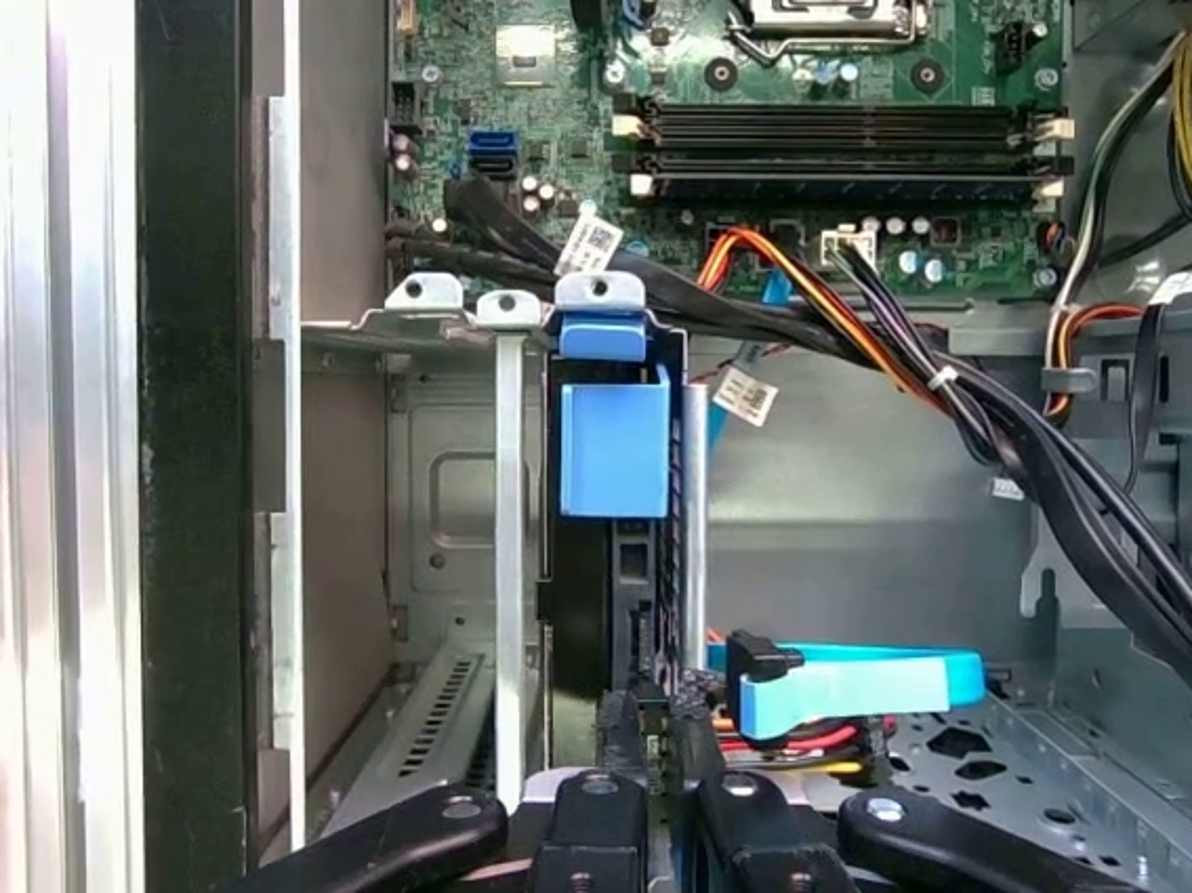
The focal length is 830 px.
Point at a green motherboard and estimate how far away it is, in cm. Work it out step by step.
Location: (492, 55)
Edge pixels: (394, 93), (1060, 93)
Size in pixels = 1060 − 394 = 666 px
True size ≈ 24.1 cm
Distance = focal length × true size / size in pixels = 830 × 24.1 / 666 = 30.0 cm
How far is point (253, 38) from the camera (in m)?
0.148
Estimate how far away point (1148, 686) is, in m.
0.259
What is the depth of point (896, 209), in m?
0.297
